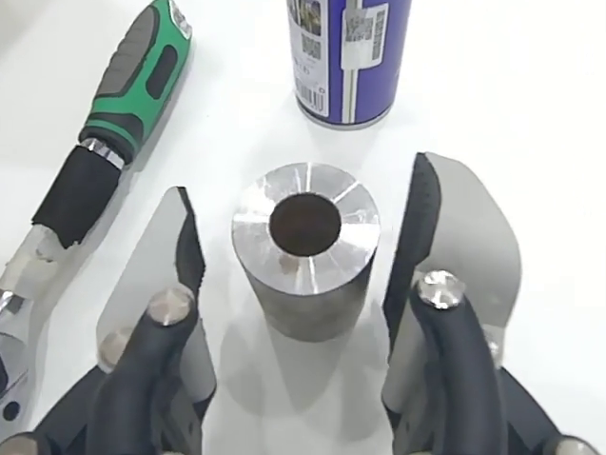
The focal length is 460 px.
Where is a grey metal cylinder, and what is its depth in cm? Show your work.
Location: (303, 233)
Edges: (231, 233), (371, 266)
Size in pixels = √((371 - 231)² + (266 - 233)²) = 144 px
Physical size ≈ 3.6 cm
Depth = focal length × physical size / size in pixels = 460 × 3.6 / 144 = 11.5 cm
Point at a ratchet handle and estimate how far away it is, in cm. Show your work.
Location: (151, 55)
Edges: (110, 62), (171, 93)
Size in pixels = √((171 - 110)² + (93 - 62)²) = 68 px
Physical size ≈ 2.6 cm
Depth = focal length × physical size / size in pixels = 460 × 2.6 / 68 = 17.6 cm
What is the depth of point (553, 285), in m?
0.16
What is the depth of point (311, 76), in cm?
17.8
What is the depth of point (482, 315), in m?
0.09
